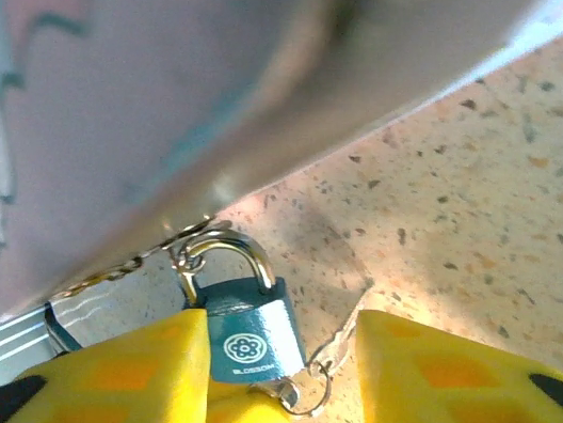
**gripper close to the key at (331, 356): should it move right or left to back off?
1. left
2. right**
1.

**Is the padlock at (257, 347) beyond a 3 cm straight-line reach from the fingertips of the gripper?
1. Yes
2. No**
2.

